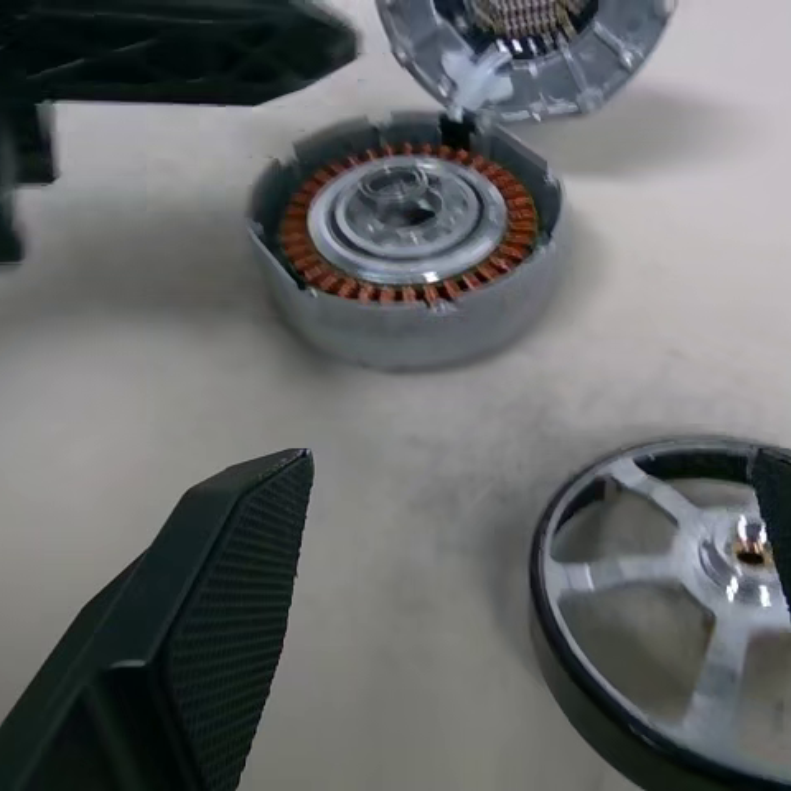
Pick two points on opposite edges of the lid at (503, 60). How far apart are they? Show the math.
True size: about 7.7 cm
Edges: (397, 60), (645, 60)
Size in pixels = 645 - 397 = 248 px
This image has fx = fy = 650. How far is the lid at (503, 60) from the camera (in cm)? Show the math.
Distance from the camera = focal length * true size / size in pixels = 650 * 7.7 / 248 = 20.2 cm
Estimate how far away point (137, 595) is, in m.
0.06
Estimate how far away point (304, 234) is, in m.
0.19
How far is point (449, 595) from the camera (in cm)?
14.4
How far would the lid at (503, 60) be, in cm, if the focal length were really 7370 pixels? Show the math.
Distance from the camera = focal length * true size / size in pixels = 7370 * 7.7 / 248 = 228.8 cm
